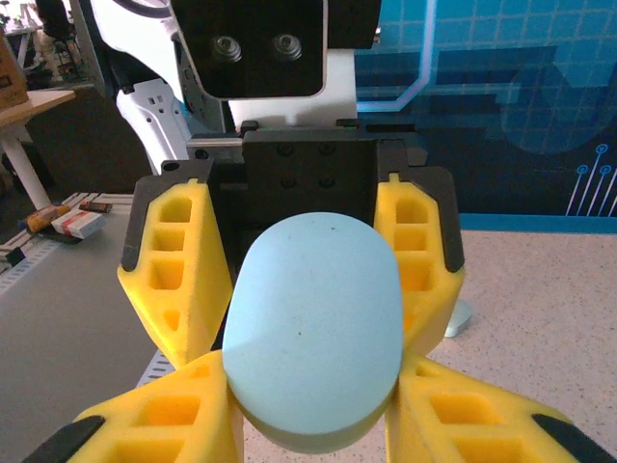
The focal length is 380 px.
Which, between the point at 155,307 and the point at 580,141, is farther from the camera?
the point at 580,141

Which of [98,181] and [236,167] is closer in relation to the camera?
[236,167]

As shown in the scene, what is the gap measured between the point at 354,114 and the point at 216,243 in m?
0.077

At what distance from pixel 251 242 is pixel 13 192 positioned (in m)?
2.975

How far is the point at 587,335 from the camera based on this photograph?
0.486 meters

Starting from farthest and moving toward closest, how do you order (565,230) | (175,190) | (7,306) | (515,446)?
(565,230) > (7,306) > (175,190) > (515,446)

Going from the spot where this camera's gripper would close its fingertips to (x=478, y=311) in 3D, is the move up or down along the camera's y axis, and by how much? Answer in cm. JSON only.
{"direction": "down", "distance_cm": 7.3}

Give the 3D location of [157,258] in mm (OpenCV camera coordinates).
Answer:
(-48, 7, 119)

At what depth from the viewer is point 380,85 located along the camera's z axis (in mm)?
652

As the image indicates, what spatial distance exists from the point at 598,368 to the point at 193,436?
0.547 meters

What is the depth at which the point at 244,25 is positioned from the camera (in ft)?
0.337

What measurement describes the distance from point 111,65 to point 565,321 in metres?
0.639

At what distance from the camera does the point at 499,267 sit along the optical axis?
1.984 feet

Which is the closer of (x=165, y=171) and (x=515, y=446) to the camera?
(x=515, y=446)

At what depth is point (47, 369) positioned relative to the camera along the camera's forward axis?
50.4 cm

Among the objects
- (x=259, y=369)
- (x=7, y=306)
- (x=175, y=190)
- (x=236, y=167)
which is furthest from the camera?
(x=7, y=306)

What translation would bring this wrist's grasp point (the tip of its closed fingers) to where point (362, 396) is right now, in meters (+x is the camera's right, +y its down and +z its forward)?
(0.009, -0.003, -0.019)

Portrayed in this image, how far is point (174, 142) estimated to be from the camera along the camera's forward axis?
0.434m

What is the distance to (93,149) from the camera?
6.640 ft

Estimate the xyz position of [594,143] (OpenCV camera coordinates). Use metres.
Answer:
(0.491, -0.159, 0.644)

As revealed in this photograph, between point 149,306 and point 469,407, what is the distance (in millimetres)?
89

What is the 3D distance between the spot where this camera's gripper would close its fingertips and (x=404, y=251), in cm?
4.9

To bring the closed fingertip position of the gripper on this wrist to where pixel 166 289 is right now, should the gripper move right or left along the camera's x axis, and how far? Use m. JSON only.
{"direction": "left", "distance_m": 0.049}

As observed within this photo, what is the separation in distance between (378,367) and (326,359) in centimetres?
1.1

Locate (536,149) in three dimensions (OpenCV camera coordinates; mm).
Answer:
(404, -154, 667)

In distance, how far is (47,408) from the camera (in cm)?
45.8

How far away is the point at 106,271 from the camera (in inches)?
26.37
